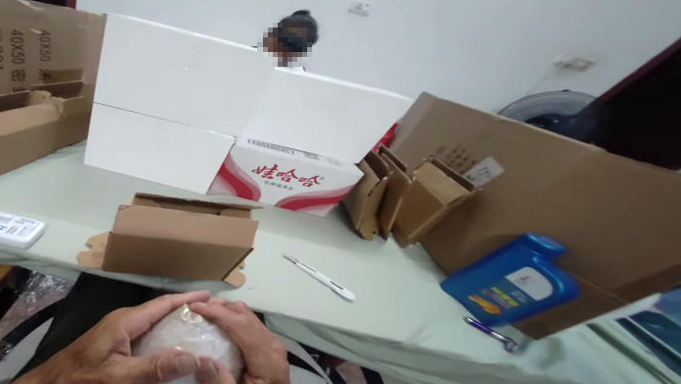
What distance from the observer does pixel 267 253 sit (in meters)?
0.675

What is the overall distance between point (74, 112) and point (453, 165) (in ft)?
3.391

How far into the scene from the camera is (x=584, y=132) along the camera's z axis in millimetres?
2503

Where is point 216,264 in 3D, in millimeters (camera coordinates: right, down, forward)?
(-178, 155, 470)

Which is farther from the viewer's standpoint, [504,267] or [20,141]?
[504,267]

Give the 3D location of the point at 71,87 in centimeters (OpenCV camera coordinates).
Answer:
(-67.8, -39.0, 63.3)

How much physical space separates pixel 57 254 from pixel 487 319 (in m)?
0.908

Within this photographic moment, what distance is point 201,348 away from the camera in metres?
0.212

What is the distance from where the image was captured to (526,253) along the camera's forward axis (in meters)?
0.817

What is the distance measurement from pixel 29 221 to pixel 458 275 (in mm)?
924

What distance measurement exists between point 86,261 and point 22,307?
1.880 feet

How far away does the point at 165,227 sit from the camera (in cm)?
37.0

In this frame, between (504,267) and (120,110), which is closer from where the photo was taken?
(120,110)

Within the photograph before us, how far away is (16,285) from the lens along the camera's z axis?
60.9 cm

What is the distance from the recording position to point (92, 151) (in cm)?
59.4

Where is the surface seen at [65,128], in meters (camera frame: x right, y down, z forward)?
(-0.658, -0.224, 0.592)

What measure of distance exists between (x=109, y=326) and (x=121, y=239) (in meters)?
0.209

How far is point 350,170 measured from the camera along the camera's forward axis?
0.877 meters

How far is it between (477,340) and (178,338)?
27.37 inches

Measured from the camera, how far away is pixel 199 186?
74.2 centimetres
